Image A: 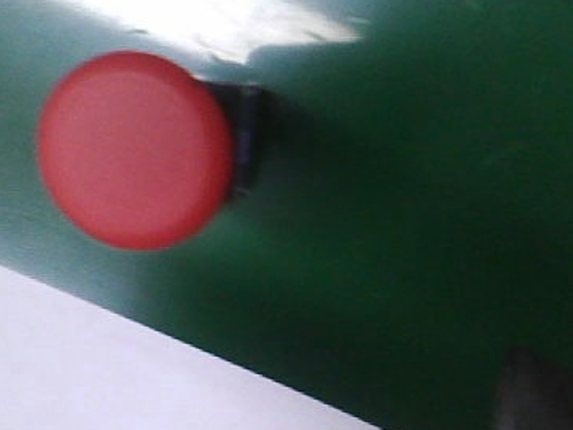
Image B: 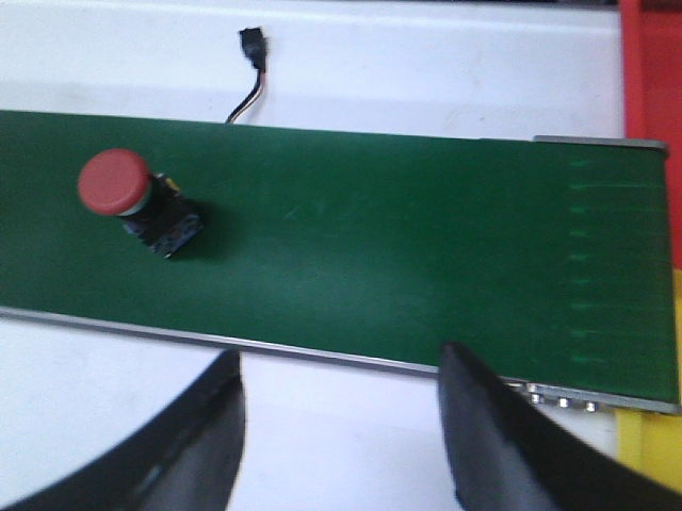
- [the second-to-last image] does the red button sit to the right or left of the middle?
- left
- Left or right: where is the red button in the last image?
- left
